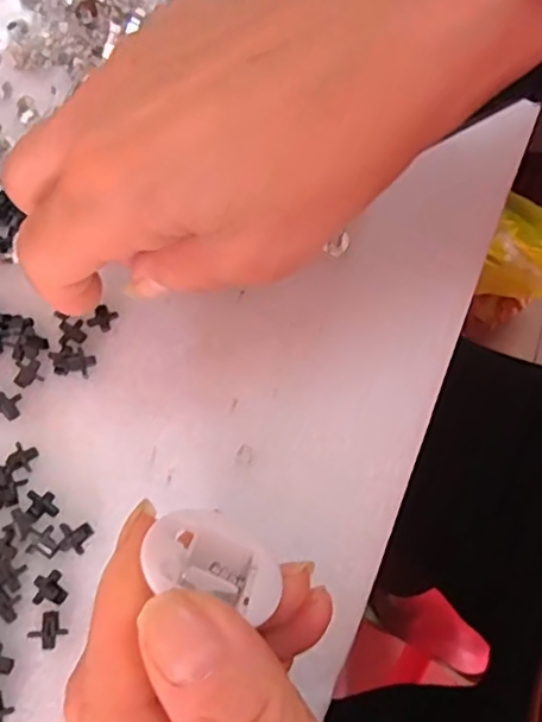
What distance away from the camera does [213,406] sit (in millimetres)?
228

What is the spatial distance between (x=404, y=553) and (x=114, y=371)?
299 mm

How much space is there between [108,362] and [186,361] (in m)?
0.027

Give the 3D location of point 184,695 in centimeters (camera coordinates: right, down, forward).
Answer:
(-1.6, 6.3, 12.5)

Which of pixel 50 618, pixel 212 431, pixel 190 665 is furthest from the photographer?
pixel 212 431

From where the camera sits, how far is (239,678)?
4.91 inches

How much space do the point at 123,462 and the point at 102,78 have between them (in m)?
0.115

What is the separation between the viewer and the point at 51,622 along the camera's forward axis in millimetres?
199

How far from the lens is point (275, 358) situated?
0.772 feet

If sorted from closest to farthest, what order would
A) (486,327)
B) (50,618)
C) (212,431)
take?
(50,618)
(212,431)
(486,327)

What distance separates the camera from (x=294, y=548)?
0.677 ft

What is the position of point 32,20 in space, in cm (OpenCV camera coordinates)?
(-10.4, -14.9, 30.0)

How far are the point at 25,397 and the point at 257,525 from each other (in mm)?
91

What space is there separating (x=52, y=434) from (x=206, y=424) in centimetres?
5.1

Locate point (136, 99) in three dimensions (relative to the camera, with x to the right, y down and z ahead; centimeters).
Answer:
(-3.2, -6.2, 16.1)

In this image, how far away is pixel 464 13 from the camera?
0.142 m

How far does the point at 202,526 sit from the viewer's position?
6.33 inches

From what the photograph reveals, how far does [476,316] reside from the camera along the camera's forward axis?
1.001m

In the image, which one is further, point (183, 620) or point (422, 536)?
point (422, 536)

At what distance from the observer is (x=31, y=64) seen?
296mm

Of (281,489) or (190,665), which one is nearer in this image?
(190,665)

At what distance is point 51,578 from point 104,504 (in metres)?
0.026

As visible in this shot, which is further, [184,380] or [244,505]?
[184,380]
